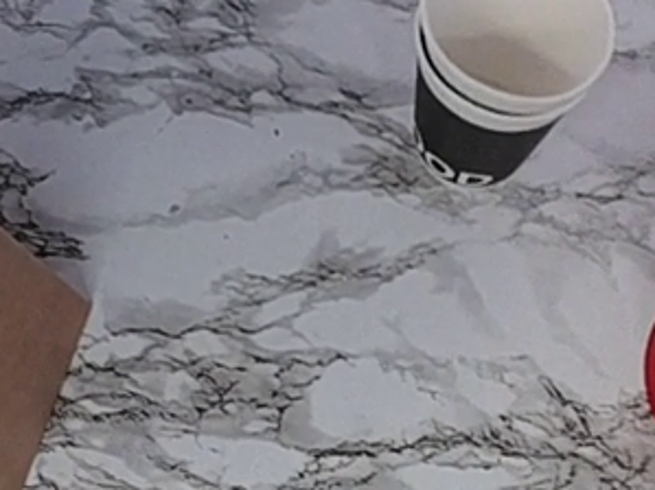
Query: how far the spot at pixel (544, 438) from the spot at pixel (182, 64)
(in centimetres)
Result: around 29.7 cm
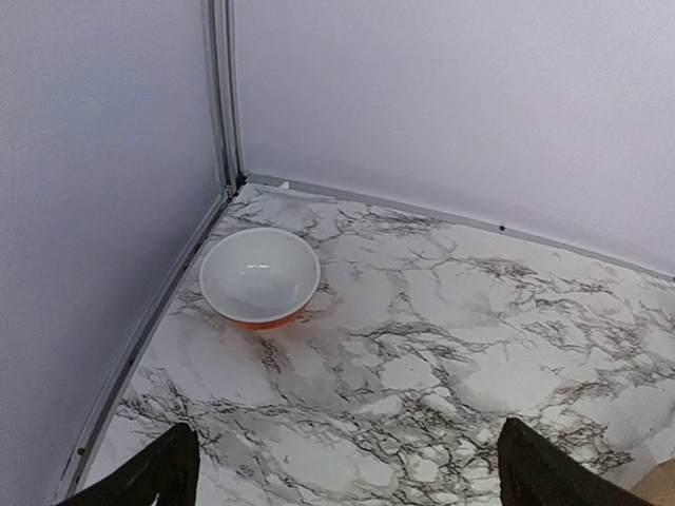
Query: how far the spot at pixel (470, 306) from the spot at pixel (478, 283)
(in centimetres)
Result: around 4.0 cm
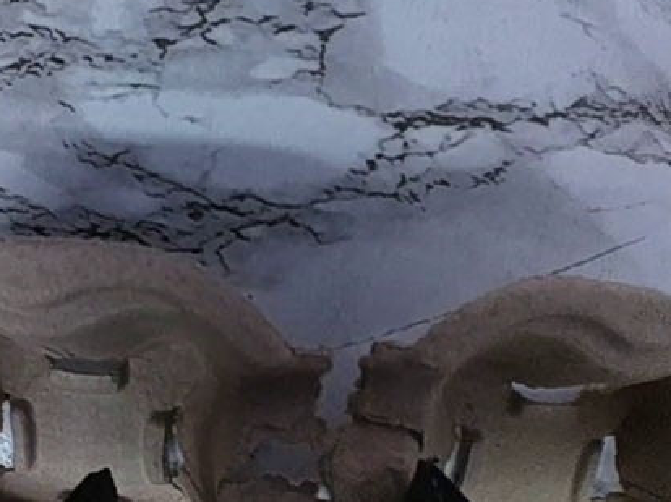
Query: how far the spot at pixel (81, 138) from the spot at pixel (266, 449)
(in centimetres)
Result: around 8.7 cm
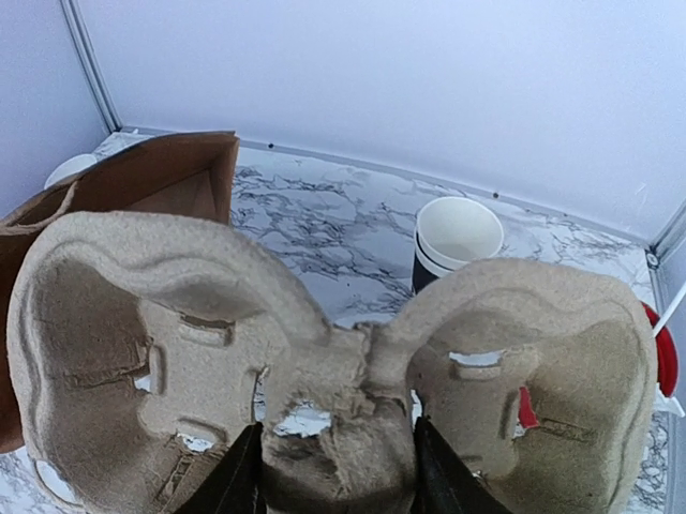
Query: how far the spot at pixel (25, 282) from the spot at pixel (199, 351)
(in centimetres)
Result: around 6.0 cm
